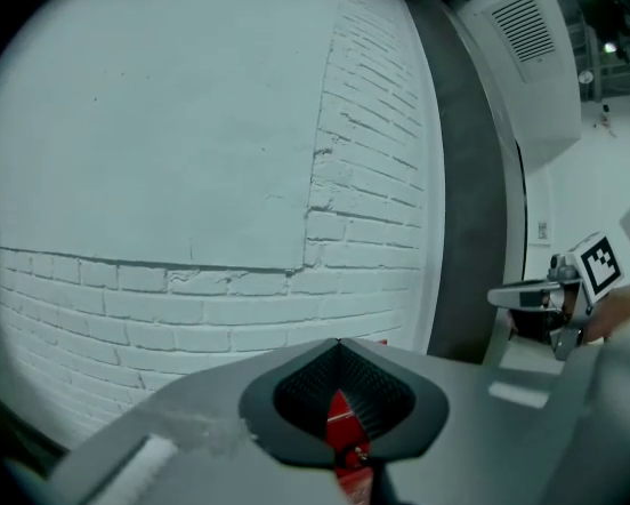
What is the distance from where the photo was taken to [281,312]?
0.354 metres

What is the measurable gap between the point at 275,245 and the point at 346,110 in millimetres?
383

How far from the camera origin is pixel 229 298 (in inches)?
12.55

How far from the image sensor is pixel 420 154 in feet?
1.491

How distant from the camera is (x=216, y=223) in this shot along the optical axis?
0.971 ft

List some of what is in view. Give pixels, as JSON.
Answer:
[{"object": "red box", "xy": [345, 429]}]

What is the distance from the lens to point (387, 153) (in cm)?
41.1

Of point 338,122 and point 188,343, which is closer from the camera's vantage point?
point 188,343

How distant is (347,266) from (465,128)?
59.6 cm

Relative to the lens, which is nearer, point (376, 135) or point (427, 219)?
point (376, 135)

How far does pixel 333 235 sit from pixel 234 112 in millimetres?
339

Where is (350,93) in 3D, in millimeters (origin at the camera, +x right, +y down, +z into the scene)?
(88, -434, 360)

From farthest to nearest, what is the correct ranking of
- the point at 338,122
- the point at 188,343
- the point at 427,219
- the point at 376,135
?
the point at 427,219, the point at 376,135, the point at 338,122, the point at 188,343

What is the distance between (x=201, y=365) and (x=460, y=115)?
101.5cm

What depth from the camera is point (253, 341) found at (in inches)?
13.35

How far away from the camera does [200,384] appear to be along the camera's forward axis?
58 millimetres

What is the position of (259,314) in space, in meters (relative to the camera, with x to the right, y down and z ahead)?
(-0.115, 0.128, 0.340)

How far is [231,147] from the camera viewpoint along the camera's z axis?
11.36 inches
